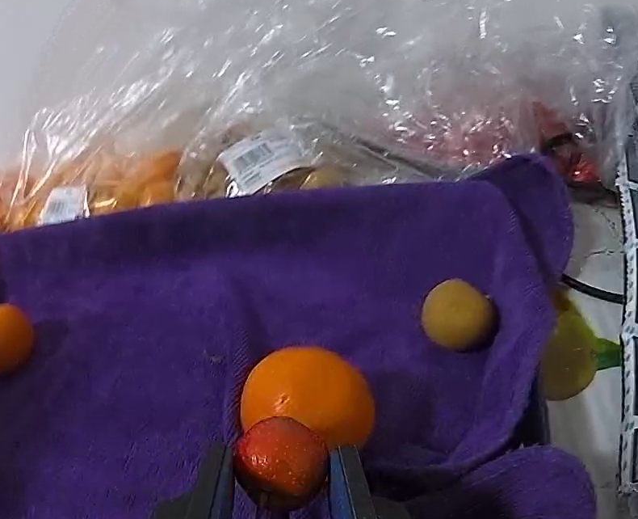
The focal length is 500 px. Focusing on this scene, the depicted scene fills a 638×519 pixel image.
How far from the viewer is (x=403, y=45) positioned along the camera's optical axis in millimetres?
283

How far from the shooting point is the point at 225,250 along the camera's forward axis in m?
0.263

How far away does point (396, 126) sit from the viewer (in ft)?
0.920

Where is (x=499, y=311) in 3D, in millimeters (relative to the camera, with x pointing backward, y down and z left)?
(-179, 18, -68)

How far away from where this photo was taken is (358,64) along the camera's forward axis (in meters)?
0.296

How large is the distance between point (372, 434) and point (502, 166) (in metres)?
0.143

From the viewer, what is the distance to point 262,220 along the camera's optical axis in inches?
10.02

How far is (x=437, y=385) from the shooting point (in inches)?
6.95

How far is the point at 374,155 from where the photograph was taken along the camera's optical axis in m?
0.272

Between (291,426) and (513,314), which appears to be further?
(513,314)

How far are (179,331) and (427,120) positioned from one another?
18.0 cm

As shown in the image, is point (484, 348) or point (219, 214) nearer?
point (484, 348)

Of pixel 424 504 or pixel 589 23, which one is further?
pixel 589 23

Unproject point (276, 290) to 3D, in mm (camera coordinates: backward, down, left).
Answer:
(-238, 15, 20)

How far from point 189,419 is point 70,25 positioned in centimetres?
31.8

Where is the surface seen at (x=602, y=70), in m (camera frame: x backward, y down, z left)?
(-0.197, -0.094, -0.135)

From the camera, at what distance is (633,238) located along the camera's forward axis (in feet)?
0.610

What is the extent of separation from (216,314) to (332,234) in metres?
0.068

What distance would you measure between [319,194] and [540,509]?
0.586 feet

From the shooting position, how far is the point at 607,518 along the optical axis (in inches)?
4.86

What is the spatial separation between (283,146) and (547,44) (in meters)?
0.166

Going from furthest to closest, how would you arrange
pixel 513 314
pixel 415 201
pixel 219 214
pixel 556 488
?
pixel 219 214, pixel 415 201, pixel 513 314, pixel 556 488

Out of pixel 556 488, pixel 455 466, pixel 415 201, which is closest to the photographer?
pixel 556 488
